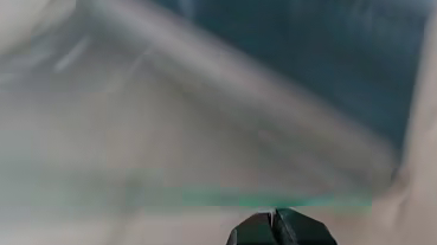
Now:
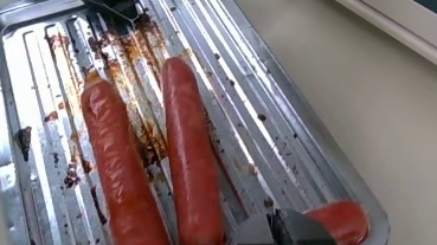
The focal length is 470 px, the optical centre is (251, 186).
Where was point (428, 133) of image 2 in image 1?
hidden
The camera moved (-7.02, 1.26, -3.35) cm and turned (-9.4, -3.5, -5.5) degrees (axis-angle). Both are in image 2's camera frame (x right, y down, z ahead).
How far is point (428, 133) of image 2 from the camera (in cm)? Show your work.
In image 1: hidden, so can't triangulate
Depth by eye: about 24.8 cm
